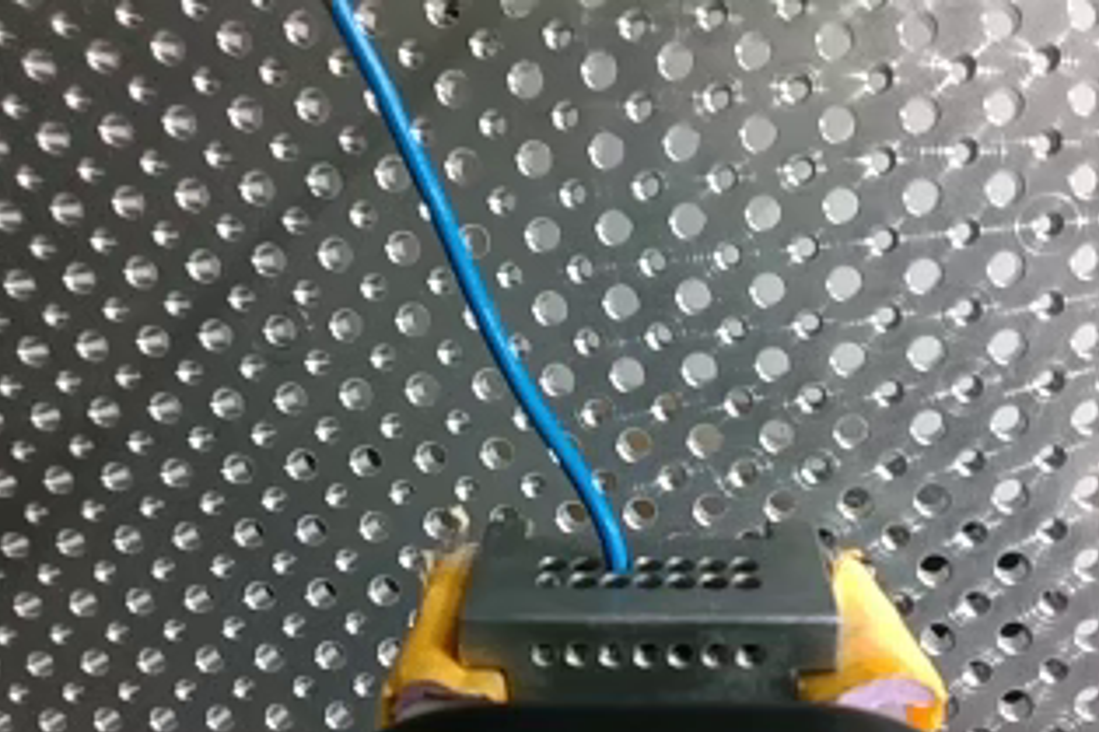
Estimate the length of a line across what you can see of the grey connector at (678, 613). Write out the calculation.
Physical size ≈ 4.4 cm
Endpoints: (460, 611), (835, 616)
Apparent size = √((835 - 460)² + (616 - 611)²) = 375 px
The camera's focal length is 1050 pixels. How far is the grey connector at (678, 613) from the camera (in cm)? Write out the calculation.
Distance = focal length × physical size / apparent size = 1050 × 4.4 / 375 = 12.3 cm
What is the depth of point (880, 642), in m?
0.12
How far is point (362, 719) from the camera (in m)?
0.33
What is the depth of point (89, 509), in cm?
32.9
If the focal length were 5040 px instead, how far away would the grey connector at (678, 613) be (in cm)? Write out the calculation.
Distance = focal length × physical size / apparent size = 5040 × 4.4 / 375 = 59.1 cm
